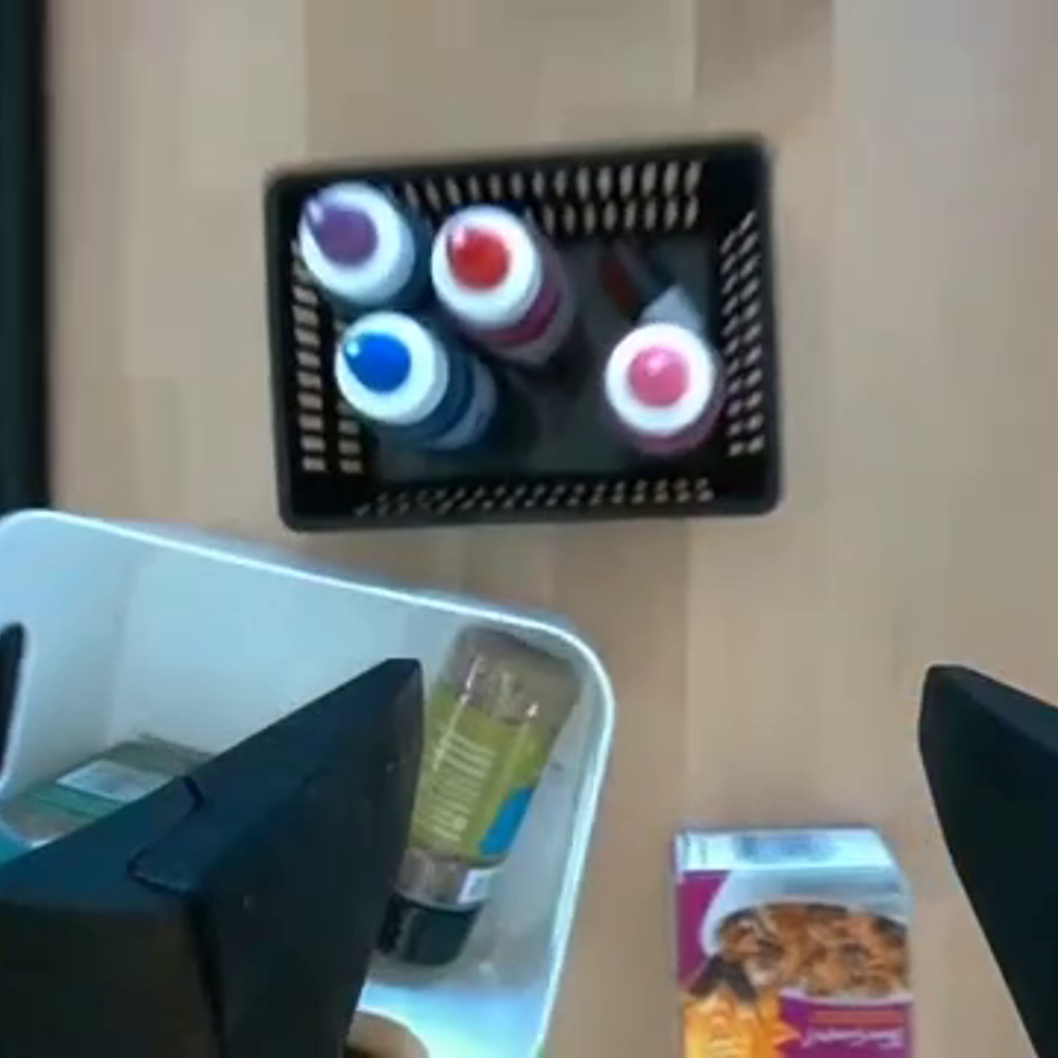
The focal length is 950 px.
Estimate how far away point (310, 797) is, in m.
0.074
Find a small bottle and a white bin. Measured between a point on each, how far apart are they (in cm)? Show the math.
Small bottle: pixel (412, 383), depth: about 25.2 cm
White bin: pixel (192, 633), depth: about 35.7 cm
Difference across the image: about 12.7 cm
Depth difference = 35.7 - 25.2 = 10.5 cm
Distance = sqrt(difference across the image^2 + depth difference^2) = sqrt(12.7^2 + 10.5^2) = 16.5 cm
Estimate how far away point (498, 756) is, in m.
0.302
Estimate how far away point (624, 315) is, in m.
0.337
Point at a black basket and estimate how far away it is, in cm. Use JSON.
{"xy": [674, 195], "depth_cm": 30.4}
